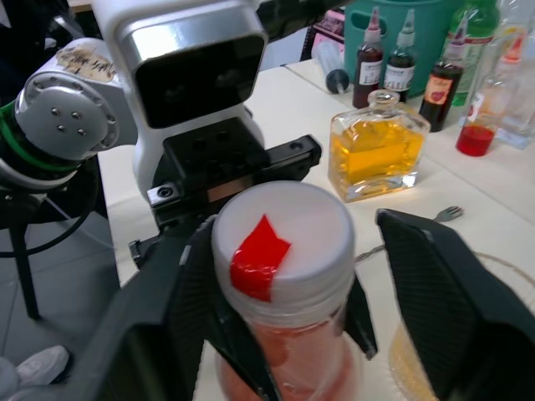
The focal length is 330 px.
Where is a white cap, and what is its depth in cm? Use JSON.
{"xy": [313, 280], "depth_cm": 8.0}
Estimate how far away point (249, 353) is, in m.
0.10
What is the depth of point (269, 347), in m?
0.10
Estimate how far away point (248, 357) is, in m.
0.10
